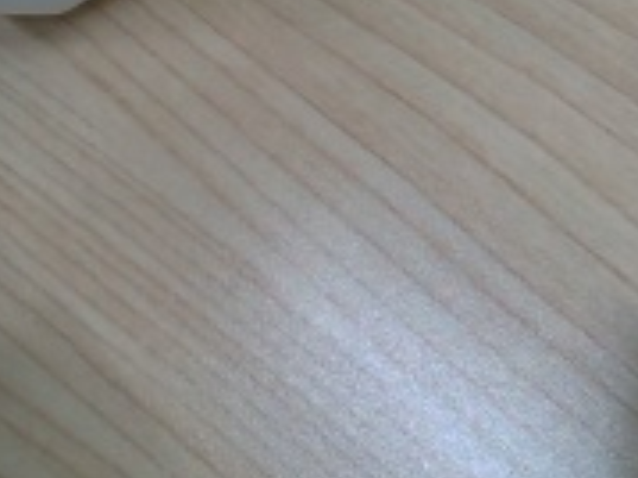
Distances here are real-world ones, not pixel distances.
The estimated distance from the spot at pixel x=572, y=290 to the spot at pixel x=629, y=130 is 29 mm.
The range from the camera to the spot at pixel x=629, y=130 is 120 mm.
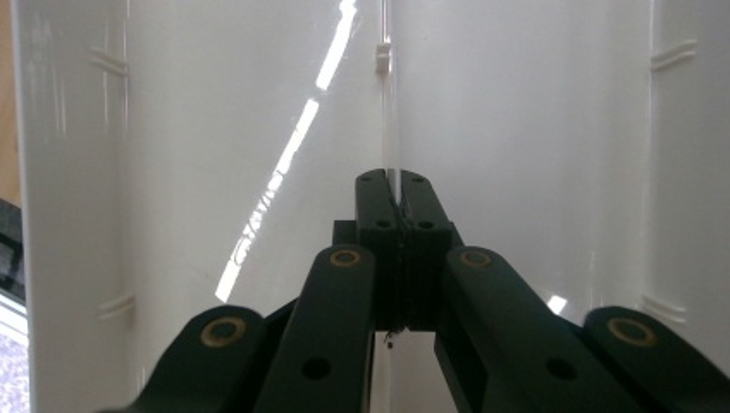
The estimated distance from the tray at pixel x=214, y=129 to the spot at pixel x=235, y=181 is 27 mm.
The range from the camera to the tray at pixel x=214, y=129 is 185 mm.
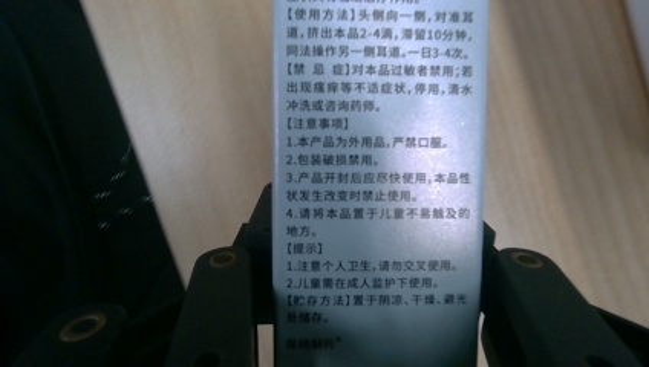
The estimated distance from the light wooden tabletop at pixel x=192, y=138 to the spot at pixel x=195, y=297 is 111 mm.
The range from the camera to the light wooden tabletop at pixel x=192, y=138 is 157 mm.
